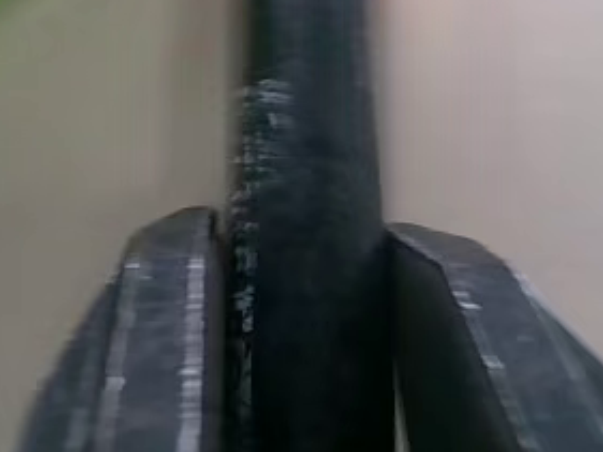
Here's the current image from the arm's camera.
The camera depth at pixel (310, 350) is 0.085 meters.
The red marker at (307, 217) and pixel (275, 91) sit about 0.016 meters from each other.
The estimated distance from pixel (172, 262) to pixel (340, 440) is 0.023 meters.
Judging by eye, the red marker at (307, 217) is 0.091 meters from the camera.
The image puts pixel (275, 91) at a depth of 0.097 meters.
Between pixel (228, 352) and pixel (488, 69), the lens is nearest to pixel (228, 352).
